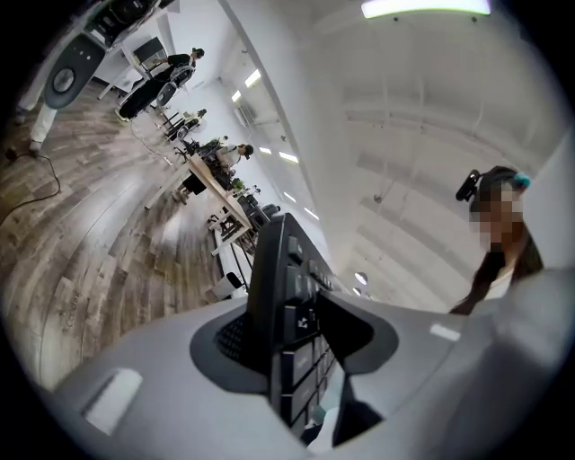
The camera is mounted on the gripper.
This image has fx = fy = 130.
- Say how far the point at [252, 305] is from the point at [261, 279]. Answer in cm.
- 1.7cm
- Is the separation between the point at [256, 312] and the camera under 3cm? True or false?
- false
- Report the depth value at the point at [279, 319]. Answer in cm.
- 6.8cm
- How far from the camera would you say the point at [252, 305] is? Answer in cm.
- 7.4cm
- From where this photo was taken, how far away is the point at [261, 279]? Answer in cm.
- 8.0cm
